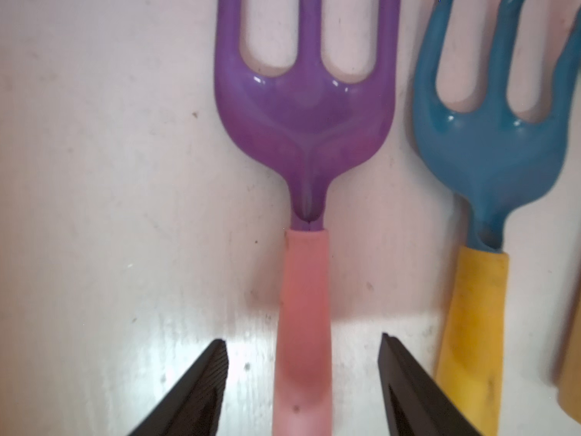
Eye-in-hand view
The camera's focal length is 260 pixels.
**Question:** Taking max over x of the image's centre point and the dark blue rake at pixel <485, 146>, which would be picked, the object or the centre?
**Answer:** the object

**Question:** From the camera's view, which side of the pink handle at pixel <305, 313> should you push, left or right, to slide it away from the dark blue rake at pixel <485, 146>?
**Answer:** right

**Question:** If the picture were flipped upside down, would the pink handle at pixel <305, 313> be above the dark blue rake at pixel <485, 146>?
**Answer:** yes

